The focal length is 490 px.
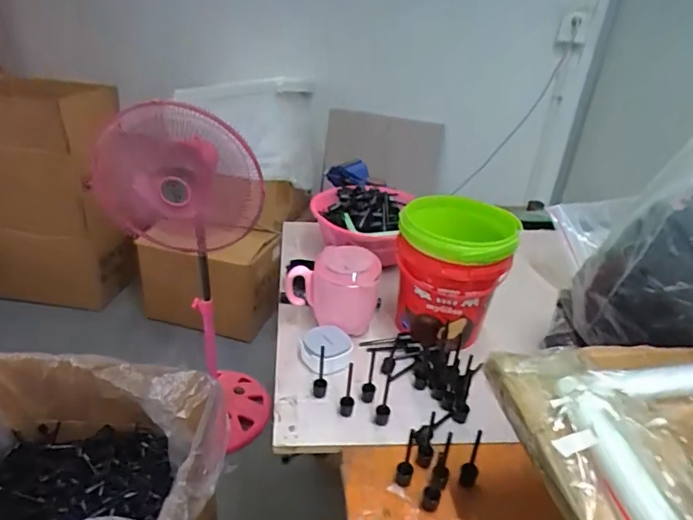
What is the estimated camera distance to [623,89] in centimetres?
157.7

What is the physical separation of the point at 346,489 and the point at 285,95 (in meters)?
1.412

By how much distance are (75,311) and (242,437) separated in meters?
0.921

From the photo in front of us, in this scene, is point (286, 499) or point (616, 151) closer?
point (286, 499)

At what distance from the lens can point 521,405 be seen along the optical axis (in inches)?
13.53

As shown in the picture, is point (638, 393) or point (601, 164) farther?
point (601, 164)

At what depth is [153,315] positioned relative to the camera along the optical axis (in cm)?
174.0

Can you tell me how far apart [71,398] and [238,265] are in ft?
2.203

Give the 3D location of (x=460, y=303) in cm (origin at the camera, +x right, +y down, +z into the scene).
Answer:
(12.8, 4.9, 55.3)

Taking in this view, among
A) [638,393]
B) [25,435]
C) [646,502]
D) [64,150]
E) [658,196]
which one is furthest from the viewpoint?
[64,150]

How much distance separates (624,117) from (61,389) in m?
1.776

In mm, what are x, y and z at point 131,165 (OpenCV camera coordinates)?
(-450, -197, 1030)

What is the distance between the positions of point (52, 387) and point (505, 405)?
0.902 metres

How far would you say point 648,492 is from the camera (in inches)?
10.66

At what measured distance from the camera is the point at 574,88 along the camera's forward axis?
1621mm

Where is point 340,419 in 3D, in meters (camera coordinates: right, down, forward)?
(-0.007, 0.161, 0.497)

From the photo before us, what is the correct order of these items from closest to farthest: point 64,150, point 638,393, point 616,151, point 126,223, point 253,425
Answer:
point 638,393, point 126,223, point 253,425, point 64,150, point 616,151

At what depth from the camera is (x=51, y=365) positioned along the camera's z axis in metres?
0.910

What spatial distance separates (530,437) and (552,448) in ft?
0.052

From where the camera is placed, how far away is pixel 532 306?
906 mm

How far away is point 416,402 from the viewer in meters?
0.527

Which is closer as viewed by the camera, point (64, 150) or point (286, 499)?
point (286, 499)

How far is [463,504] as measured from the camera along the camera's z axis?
0.420 m
